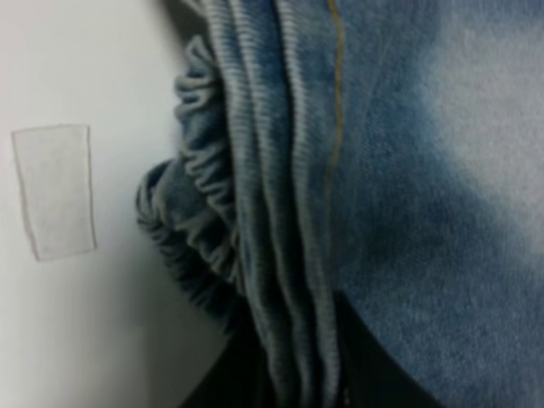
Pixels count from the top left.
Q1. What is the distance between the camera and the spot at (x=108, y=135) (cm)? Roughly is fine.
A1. 13 centimeters

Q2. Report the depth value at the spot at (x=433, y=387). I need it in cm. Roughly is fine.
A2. 14 centimeters

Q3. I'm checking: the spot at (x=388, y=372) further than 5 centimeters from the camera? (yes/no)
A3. yes

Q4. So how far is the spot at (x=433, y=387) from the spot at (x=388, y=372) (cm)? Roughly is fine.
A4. 7 centimeters

